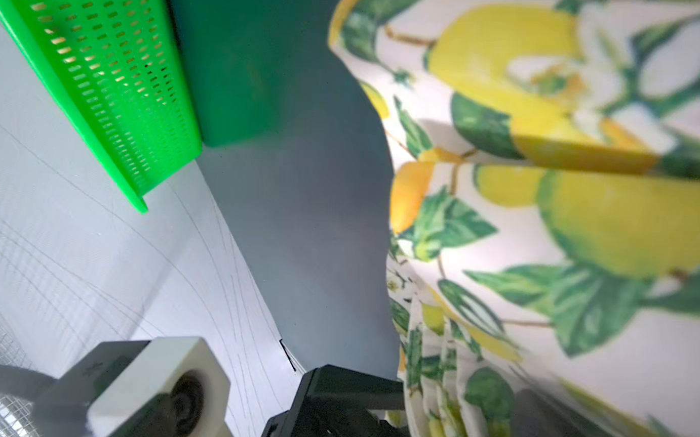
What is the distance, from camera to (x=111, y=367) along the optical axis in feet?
0.345

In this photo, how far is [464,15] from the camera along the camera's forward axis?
6.2 cm

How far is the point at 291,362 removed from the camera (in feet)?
2.426

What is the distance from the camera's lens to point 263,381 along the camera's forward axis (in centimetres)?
72.6

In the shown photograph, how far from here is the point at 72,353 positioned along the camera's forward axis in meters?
0.550

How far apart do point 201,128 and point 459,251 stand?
397 millimetres

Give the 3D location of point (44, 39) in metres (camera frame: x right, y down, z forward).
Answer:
(-0.191, -0.105, 0.205)

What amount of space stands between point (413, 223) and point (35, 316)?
2.252 ft

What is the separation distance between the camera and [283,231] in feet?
1.010

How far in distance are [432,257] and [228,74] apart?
0.719 ft

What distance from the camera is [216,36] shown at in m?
0.226

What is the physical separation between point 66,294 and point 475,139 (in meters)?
0.677

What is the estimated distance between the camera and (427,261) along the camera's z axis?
0.255ft

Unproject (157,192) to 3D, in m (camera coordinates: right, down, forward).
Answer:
(-0.324, -0.041, 0.562)

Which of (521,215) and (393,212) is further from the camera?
(393,212)

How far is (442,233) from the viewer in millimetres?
72

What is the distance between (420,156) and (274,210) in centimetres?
22.5

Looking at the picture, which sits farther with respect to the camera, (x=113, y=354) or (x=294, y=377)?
(x=294, y=377)

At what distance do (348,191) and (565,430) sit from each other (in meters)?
0.120

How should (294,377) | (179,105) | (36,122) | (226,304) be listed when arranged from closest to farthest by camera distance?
(179,105) < (36,122) < (226,304) < (294,377)

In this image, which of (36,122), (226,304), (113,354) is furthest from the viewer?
(226,304)

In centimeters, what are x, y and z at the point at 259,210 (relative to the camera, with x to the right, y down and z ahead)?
(-9.2, -0.8, 34.3)

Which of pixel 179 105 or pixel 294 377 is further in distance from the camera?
pixel 294 377
